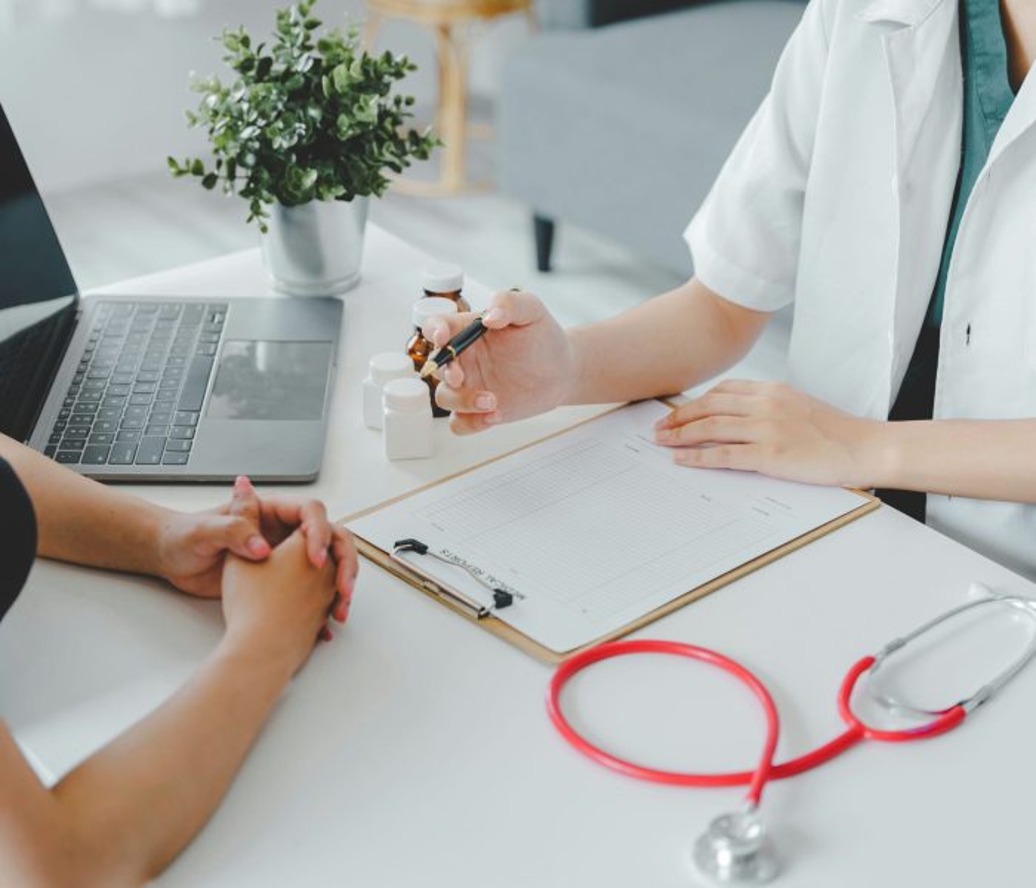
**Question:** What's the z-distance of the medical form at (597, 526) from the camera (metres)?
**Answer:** roughly 1.41 metres

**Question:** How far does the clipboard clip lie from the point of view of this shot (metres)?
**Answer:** roughly 1.36 metres

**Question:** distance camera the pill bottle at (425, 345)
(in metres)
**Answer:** roughly 1.59 metres

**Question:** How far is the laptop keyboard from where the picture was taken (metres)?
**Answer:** roughly 1.59 metres

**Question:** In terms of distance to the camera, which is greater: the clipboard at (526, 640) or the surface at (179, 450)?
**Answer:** the surface at (179, 450)

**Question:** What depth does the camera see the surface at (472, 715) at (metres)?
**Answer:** roughly 1.24 metres

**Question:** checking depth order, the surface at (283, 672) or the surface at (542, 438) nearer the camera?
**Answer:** the surface at (283, 672)

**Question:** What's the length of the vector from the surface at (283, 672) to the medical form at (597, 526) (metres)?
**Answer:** roughly 0.28 metres

